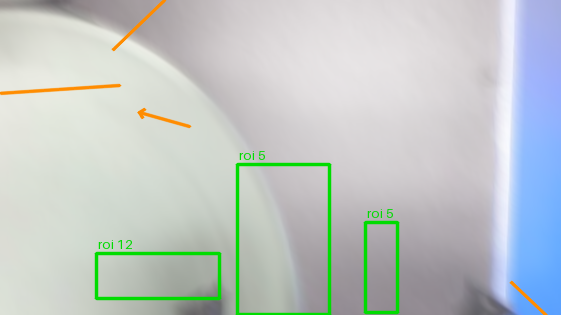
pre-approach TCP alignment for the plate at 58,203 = 0.077 m left, 0.014 m up
